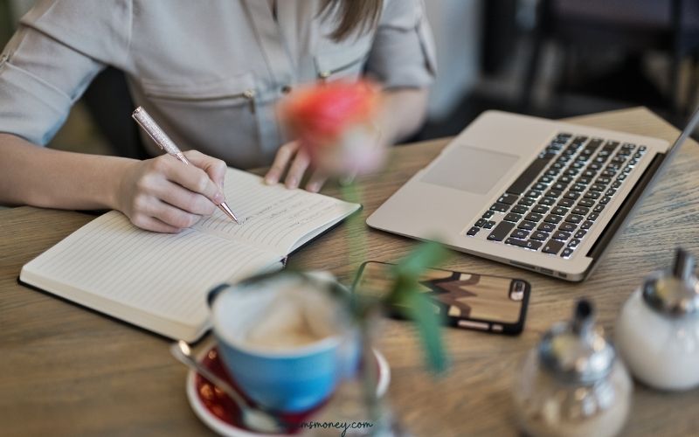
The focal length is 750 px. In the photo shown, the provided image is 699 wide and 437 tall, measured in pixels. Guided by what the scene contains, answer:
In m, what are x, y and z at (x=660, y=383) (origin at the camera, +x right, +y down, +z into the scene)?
(0.24, 0.12, 0.57)

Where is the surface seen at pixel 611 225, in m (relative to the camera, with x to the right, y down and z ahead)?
(0.27, 0.01, 0.76)

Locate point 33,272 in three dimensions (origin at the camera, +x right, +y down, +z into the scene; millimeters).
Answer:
(-312, 53, 741)

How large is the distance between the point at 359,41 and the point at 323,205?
0.40 metres

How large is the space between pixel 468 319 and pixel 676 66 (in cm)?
186

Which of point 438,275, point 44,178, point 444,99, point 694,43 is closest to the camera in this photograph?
point 438,275

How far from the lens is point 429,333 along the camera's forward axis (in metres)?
0.43

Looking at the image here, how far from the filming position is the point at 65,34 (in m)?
0.94

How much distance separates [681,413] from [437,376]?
0.18 meters

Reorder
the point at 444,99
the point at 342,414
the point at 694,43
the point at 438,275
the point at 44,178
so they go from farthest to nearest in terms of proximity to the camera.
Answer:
the point at 444,99 → the point at 694,43 → the point at 44,178 → the point at 438,275 → the point at 342,414

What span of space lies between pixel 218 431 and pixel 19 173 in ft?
1.65

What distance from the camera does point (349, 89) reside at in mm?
409

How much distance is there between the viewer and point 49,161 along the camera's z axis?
2.92 ft

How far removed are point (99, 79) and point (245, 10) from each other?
0.68 metres

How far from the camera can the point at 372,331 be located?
1.56ft

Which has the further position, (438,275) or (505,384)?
(438,275)

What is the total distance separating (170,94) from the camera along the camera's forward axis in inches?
42.3

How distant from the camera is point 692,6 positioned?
2096 millimetres

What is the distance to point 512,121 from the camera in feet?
3.40

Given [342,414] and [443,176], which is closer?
[342,414]

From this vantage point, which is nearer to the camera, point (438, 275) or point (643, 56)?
point (438, 275)

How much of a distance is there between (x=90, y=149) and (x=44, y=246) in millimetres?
1573

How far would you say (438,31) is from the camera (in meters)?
2.47
